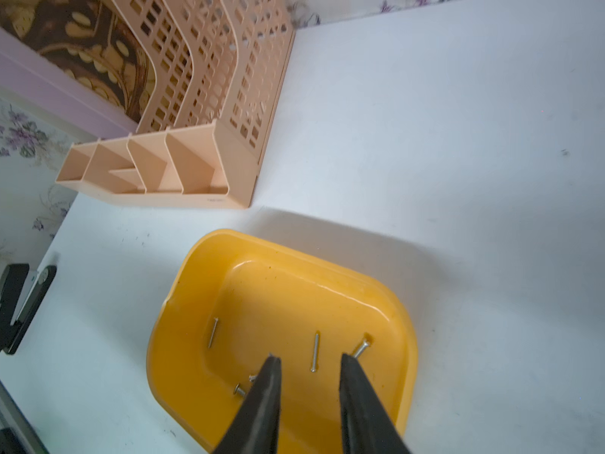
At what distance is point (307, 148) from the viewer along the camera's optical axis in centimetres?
34.6

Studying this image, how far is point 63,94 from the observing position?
0.325 metres

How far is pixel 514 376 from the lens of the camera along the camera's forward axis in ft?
0.642

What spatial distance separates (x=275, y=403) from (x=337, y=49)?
432 millimetres

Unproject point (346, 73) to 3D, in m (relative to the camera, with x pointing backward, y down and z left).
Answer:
(-0.361, -0.204, -0.063)

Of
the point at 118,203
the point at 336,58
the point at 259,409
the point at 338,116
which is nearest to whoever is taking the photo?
the point at 259,409

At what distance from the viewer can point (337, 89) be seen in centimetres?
35.7

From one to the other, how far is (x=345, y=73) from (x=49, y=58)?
1.217 ft

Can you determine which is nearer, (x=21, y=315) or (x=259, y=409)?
(x=259, y=409)

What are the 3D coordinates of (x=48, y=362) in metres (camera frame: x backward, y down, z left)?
(-0.416, 0.205, 0.411)

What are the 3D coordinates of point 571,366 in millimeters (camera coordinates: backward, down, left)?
(-186, 95, -199)

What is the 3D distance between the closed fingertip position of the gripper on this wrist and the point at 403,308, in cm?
11.4

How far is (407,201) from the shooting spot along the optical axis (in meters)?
0.270

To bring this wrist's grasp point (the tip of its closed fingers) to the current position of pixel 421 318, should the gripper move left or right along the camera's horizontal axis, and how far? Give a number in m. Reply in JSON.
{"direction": "right", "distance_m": 0.108}

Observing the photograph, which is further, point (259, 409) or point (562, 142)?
point (562, 142)

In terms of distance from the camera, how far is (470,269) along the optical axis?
229 mm

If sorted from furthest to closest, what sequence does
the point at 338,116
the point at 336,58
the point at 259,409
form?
1. the point at 336,58
2. the point at 338,116
3. the point at 259,409

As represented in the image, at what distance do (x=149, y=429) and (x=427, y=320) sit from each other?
33.6 cm

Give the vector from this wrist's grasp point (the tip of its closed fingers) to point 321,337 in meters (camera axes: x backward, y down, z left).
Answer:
(-0.162, 0.053, -0.018)

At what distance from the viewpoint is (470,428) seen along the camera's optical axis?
0.642 feet

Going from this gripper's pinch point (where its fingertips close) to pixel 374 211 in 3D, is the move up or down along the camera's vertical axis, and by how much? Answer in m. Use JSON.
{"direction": "up", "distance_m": 0.066}

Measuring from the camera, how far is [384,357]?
9.08 inches

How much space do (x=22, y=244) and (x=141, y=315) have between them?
0.407 meters

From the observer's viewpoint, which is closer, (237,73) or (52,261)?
(237,73)

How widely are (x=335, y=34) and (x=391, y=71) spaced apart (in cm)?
13.0

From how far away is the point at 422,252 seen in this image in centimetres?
24.9

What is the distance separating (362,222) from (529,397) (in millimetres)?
186
